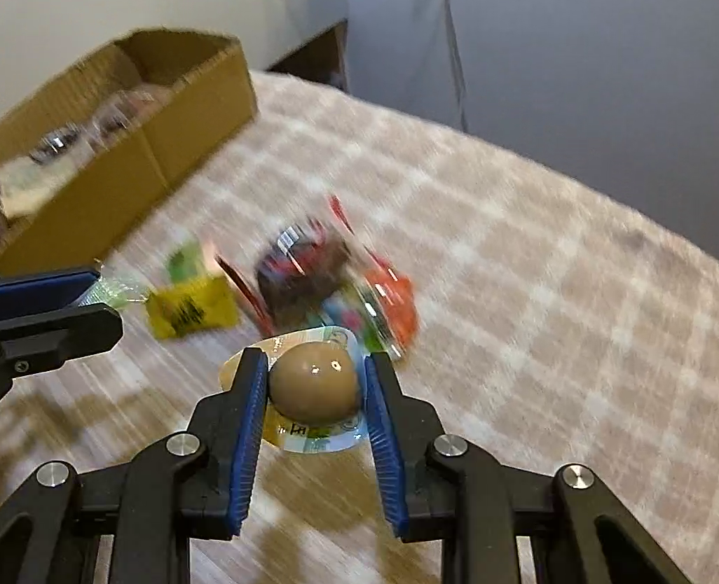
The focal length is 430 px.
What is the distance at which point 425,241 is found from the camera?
0.236 metres

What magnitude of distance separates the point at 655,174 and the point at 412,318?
23.72 inches

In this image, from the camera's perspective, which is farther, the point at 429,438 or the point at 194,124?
the point at 194,124

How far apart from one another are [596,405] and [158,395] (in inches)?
8.47

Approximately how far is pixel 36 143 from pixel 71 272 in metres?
0.245

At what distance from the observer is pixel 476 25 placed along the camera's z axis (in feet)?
1.829

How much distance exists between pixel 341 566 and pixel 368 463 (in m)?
0.048

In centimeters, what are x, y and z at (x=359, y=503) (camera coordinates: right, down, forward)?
(0.2, 9.0, 17.0)

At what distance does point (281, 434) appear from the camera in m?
0.109

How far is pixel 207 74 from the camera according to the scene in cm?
24.2

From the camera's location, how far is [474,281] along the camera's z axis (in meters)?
0.220

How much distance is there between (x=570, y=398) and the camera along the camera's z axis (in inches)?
7.25

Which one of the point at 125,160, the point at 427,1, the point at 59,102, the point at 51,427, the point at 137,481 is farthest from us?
the point at 427,1

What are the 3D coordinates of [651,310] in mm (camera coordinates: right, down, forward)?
(162, 13, 200)

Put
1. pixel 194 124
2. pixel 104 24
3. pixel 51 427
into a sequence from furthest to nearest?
pixel 104 24 → pixel 194 124 → pixel 51 427

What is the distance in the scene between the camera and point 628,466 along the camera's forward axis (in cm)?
16.4

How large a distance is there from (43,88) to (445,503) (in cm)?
40.8

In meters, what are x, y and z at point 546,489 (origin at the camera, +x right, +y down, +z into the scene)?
(0.034, 0.035, 0.067)

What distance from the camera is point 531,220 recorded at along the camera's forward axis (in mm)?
236

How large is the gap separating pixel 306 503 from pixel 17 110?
1.211 feet

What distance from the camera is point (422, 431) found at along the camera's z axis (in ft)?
0.269

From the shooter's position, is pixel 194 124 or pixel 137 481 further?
pixel 194 124
